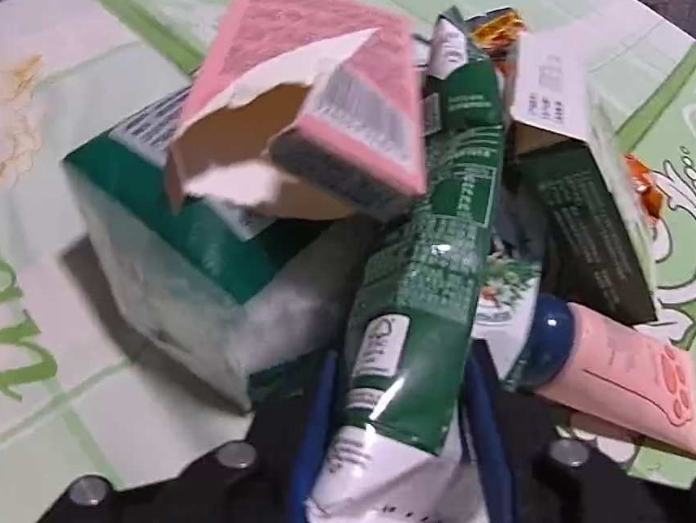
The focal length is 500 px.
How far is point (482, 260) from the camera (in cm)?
11.2
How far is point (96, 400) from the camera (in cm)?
12.2
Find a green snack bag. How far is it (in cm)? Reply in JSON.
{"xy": [397, 481], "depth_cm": 8.6}
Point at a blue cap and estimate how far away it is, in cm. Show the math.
Location: (550, 343)
Opposite edges: (540, 385), (560, 299)
Apparent span = sqrt((560 - 540)**2 + (385 - 299)**2) = 88 px
Physical span ~ 2.8 cm
Depth = focal length * physical span / apparent span = 500 * 2.8 / 88 = 15.9 cm
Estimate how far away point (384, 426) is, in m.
0.089
